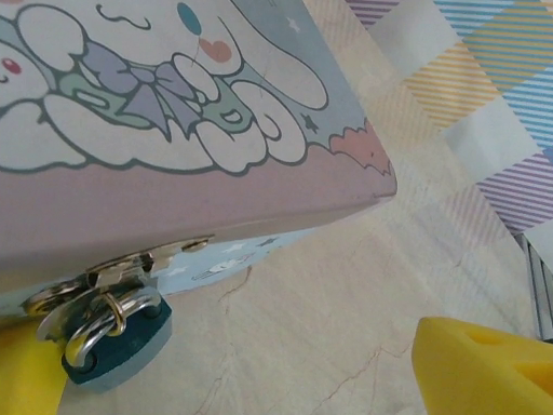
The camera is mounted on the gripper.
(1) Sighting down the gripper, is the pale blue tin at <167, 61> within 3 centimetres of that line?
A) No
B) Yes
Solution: A
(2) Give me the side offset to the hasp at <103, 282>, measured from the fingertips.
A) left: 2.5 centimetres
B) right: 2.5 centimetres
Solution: A
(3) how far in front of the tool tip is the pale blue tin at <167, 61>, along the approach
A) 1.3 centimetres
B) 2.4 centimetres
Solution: A
